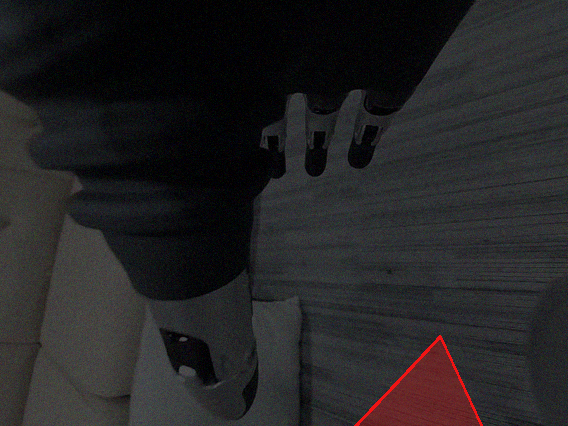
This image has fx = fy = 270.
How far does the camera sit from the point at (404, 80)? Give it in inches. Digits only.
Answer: 3.3
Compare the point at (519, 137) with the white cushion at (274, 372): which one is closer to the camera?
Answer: point at (519, 137)
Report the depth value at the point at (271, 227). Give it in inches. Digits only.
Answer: 32.7
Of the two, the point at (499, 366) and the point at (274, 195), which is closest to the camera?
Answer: point at (499, 366)
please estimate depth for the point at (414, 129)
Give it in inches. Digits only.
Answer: 24.1
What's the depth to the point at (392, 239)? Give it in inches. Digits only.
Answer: 23.2
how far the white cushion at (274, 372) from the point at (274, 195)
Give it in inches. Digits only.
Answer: 19.5
